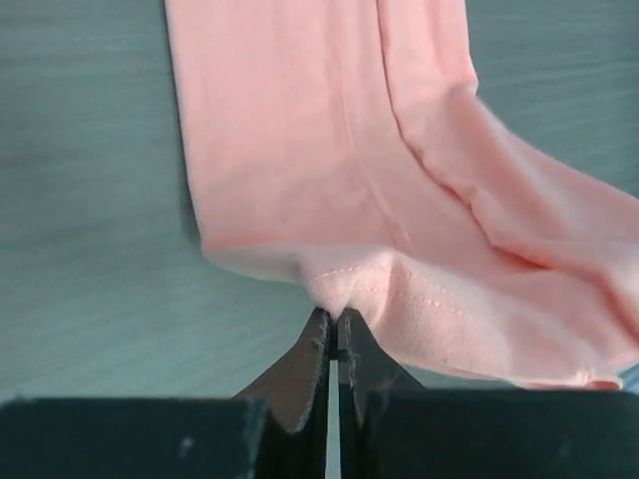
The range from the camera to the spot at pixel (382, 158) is 36 cm.
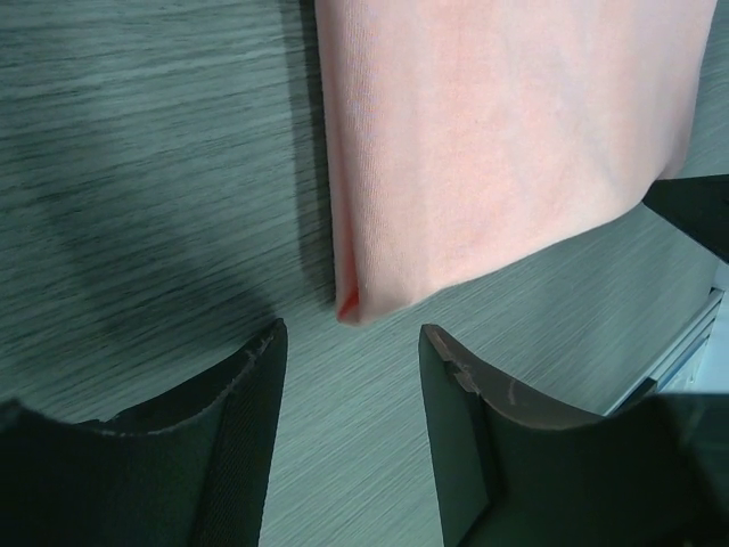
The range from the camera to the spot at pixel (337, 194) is 14 cm.
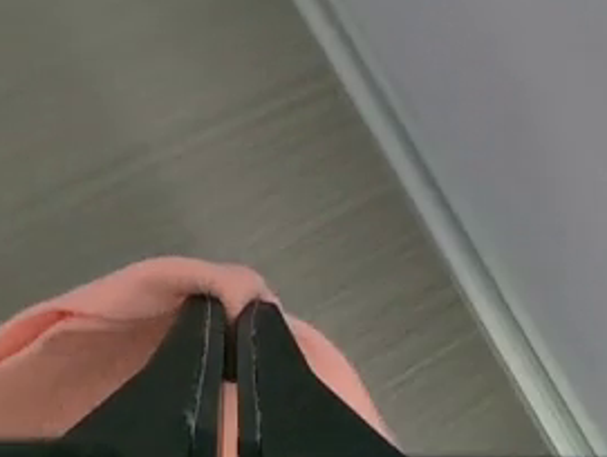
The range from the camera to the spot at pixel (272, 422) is 9 cm.
